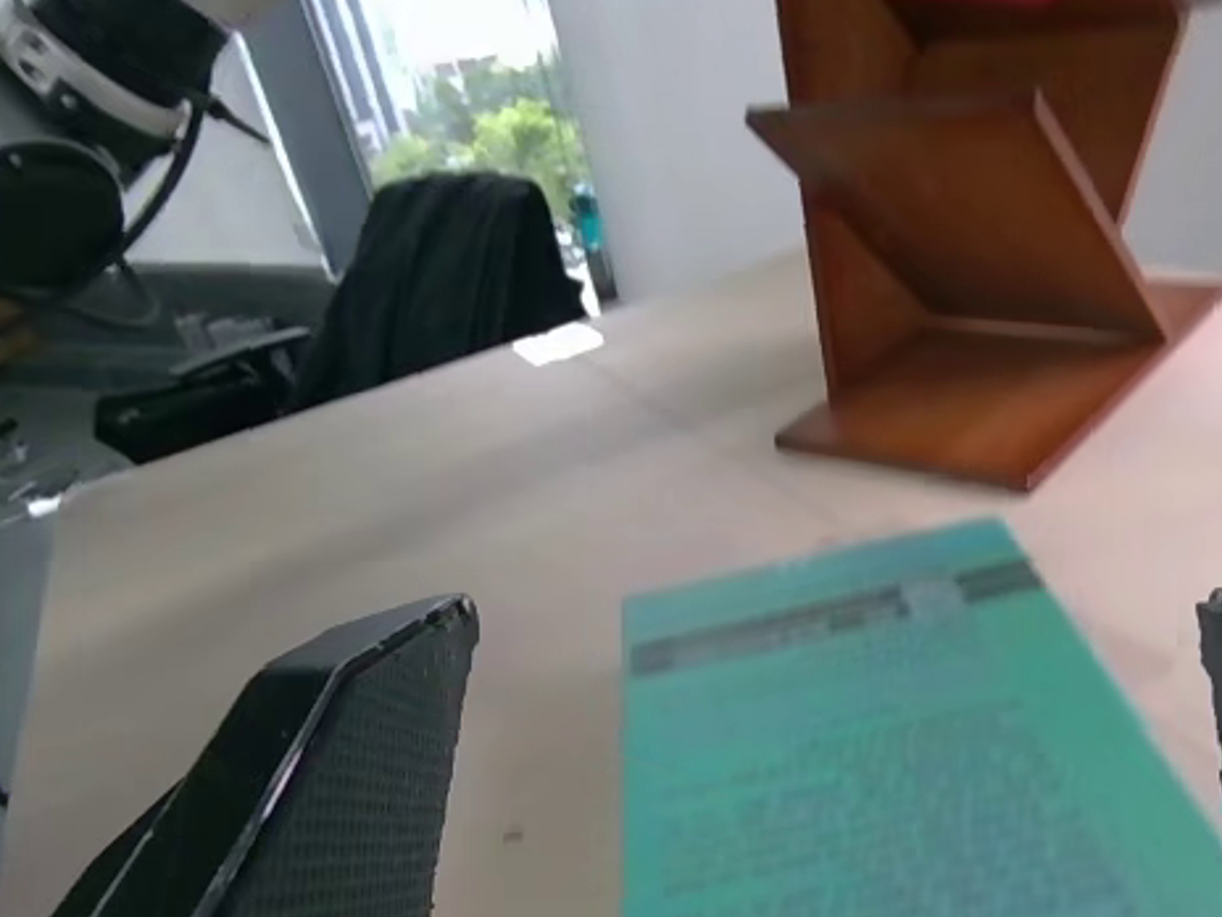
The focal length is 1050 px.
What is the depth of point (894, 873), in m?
0.293
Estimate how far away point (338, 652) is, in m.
0.081
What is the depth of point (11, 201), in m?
0.389
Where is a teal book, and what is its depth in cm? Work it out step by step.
Position in the image: (933, 913)
Edges: (624, 843), (1211, 831)
Size in pixels = √((1211 − 624)² + (843 − 831)²) = 587 px
Actual size ≈ 16.9 cm
Distance from the camera = focal length × actual size ÷ size in pixels = 1050 × 16.9 ÷ 587 = 30.2 cm
